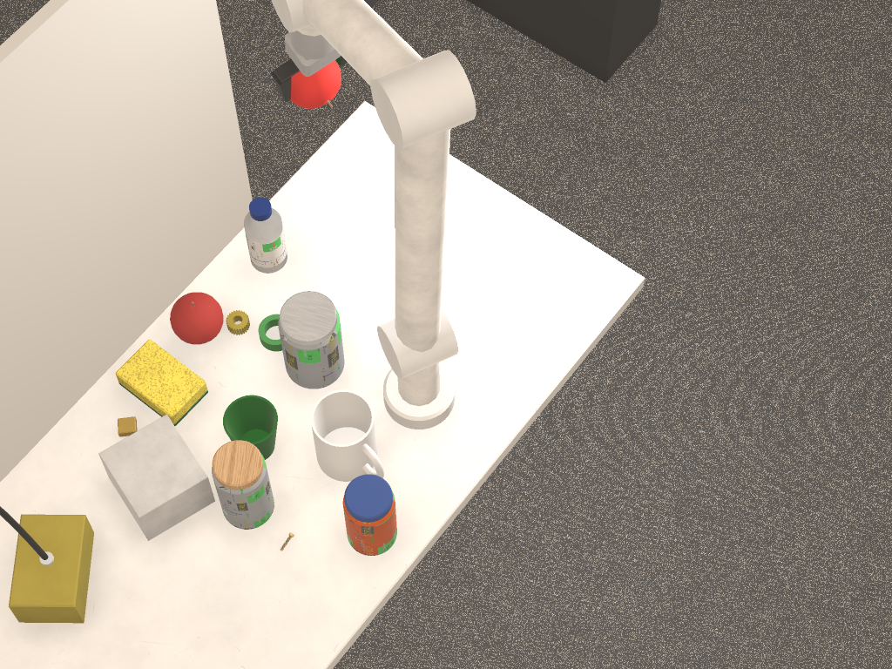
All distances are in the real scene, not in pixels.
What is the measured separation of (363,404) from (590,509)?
1.075 m

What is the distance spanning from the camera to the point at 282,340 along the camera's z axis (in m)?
2.257

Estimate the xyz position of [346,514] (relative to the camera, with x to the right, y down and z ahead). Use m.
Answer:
(-0.124, 0.223, 2.146)

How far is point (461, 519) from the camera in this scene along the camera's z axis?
3.201m

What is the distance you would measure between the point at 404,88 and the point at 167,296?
1.525 metres

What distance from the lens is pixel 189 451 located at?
2.215 m

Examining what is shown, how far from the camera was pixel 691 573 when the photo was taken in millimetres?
3151

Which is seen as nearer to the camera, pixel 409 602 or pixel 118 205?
pixel 118 205

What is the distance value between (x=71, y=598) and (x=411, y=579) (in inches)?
42.92

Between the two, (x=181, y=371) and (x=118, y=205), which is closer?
(x=181, y=371)

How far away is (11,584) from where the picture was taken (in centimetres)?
214.9

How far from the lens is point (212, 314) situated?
2.335 metres

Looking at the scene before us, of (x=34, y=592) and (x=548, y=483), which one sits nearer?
(x=34, y=592)

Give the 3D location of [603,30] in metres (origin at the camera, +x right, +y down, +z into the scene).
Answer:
(0.321, -0.620, 3.532)

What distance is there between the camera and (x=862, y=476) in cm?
324.2

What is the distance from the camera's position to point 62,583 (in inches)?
84.56

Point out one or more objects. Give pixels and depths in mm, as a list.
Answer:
- box (158,476): 2198 mm
- sponge (162,381): 2316 mm

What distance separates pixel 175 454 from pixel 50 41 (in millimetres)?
606
